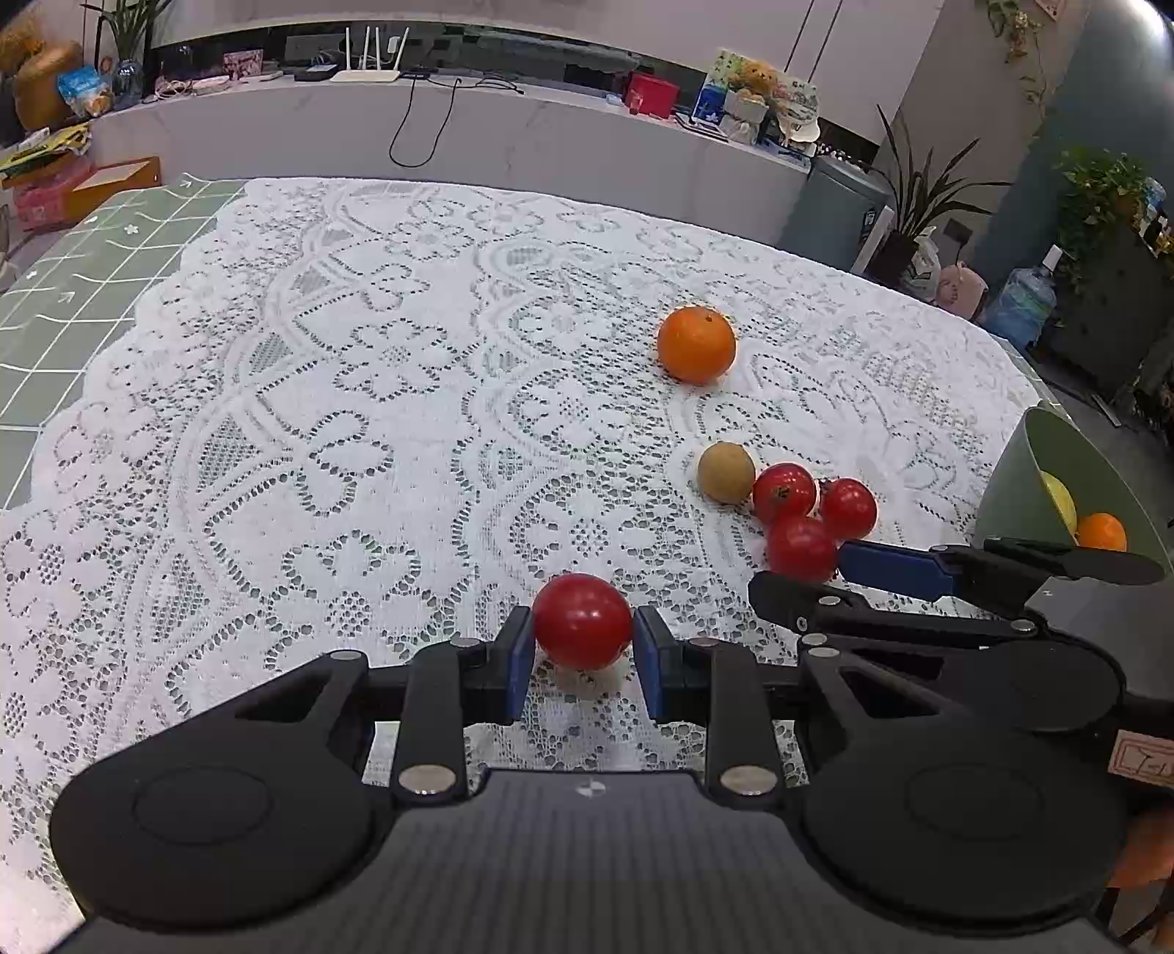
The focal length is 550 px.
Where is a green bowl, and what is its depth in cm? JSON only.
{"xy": [1017, 505], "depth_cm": 21.7}
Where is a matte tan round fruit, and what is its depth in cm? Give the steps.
Location: (727, 475)
Edges: (719, 502), (733, 443)
Span in the image = √((733 - 719)² + (502 - 443)²) = 61 px
True span ≈ 2.7 cm
Distance = focal length · true span / span in the image = 550 · 2.7 / 61 = 24.3 cm
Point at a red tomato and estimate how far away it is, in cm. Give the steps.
Location: (580, 614)
Edges: (582, 574), (582, 669)
Span in the image = 669 - 574 = 95 px
True span ≈ 2.8 cm
Distance = focal length · true span / span in the image = 550 · 2.8 / 95 = 16.2 cm
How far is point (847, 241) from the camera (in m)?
1.41
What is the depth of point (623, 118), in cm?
130.9
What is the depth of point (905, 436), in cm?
33.6
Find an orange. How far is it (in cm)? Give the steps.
Location: (695, 343)
Edges: (657, 345), (736, 345)
Span in the image = 736 - 657 = 79 px
True span ≈ 4.3 cm
Distance = focal length · true span / span in the image = 550 · 4.3 / 79 = 29.9 cm
